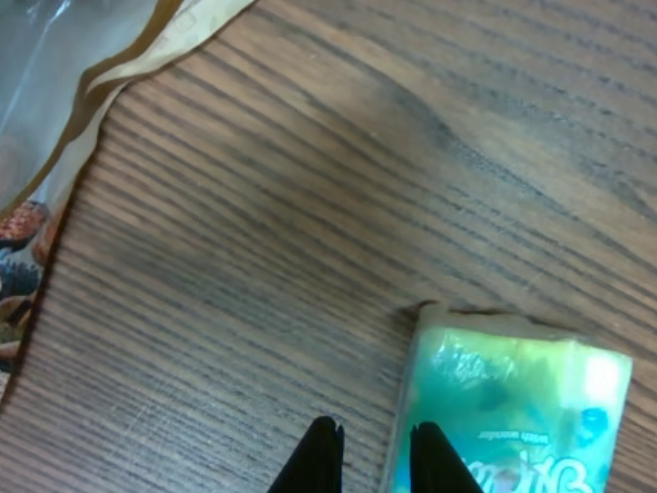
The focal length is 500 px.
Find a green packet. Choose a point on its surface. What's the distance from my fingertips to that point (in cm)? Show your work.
Where the fingertips would meet: pixel (390, 446), depth: about 9.5 cm
Green packet: pixel (520, 389), depth: about 11.4 cm
Ahead = object depth - fingertip depth = 11.4 - 9.5 = 1.9 cm
Right of the fingertips: about 3.0 cm
Down from the fingertips: about -0.6 cm
Straight-line distance = sqrt(ahead^2 + right^2 + down^2) = sqrt(1.9^2 + 3.0^2 + (-0.6)^2) = 3.6 cm
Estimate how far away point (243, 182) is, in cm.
13.4
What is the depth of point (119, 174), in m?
0.133
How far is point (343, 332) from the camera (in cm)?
13.9
